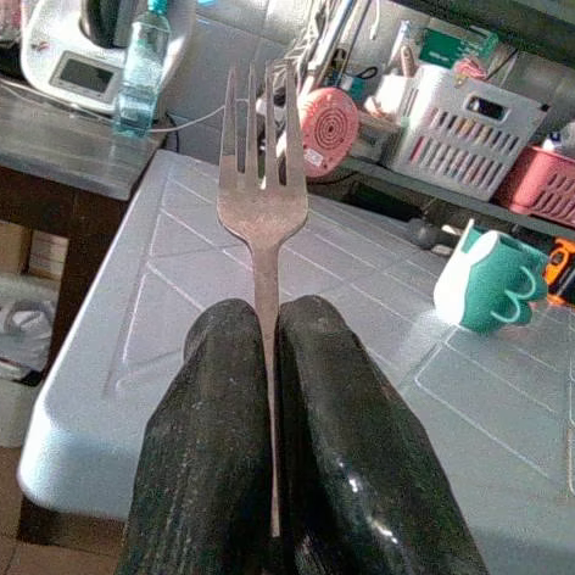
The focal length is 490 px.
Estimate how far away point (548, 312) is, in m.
0.708
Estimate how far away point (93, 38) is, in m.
0.951
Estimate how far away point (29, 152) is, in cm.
60.7
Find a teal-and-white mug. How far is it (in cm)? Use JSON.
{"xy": [489, 280], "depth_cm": 47.8}
